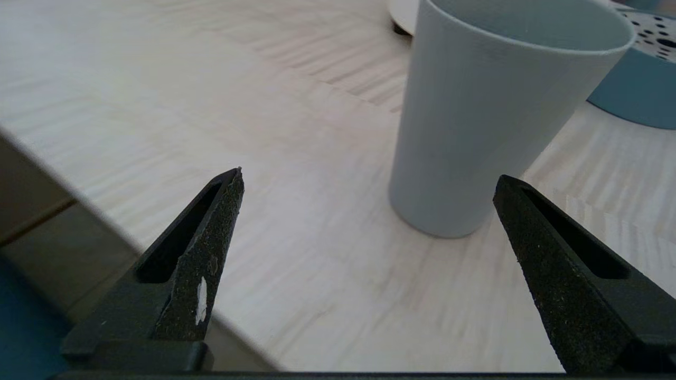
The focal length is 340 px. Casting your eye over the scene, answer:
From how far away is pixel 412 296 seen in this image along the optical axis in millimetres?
187

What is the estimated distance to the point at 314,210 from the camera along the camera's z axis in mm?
224

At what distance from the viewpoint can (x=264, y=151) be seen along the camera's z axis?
260mm

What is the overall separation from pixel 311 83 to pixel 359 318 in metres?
0.231

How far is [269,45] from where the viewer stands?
0.381m

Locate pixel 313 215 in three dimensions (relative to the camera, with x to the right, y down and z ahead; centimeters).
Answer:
(-1.7, 1.5, 22.1)

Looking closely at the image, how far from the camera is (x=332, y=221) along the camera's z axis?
0.219 meters

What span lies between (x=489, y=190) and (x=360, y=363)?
109 millimetres

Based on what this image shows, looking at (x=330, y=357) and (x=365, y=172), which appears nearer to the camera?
(x=330, y=357)

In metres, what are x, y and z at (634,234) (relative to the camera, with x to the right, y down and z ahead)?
(0.195, 0.028, 0.227)

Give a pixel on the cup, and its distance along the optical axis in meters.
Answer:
(491,105), 0.140 meters

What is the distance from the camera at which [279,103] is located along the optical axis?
0.304m

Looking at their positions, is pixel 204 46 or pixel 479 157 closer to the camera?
pixel 479 157

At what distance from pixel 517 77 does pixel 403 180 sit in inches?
3.47

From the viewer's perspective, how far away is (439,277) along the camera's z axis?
19.7cm

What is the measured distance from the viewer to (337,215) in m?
0.223

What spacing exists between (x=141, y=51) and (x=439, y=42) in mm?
339

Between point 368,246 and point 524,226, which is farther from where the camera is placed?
point 368,246
